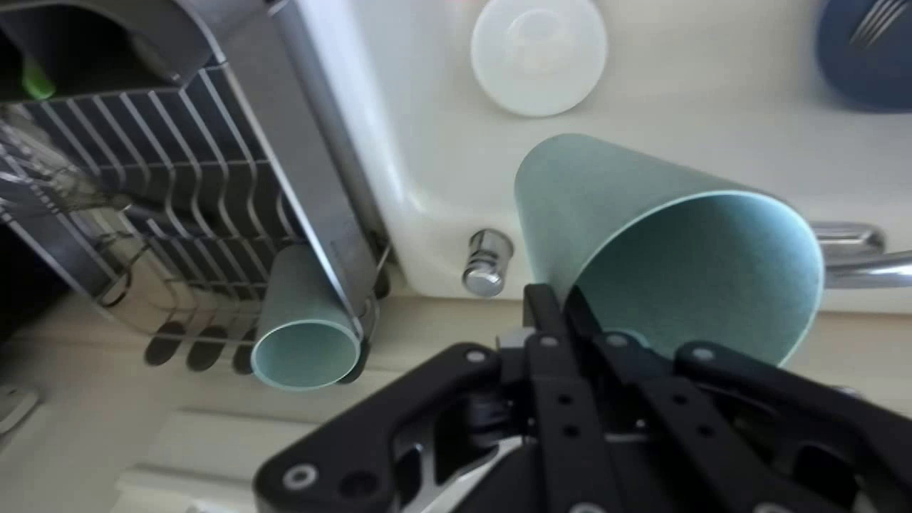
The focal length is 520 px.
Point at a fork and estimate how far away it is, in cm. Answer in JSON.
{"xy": [863, 38], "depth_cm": 49.6}
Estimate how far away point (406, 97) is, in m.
0.57
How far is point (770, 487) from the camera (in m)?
0.07
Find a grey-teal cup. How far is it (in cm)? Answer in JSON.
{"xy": [305, 355], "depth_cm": 49.3}
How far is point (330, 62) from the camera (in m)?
0.44
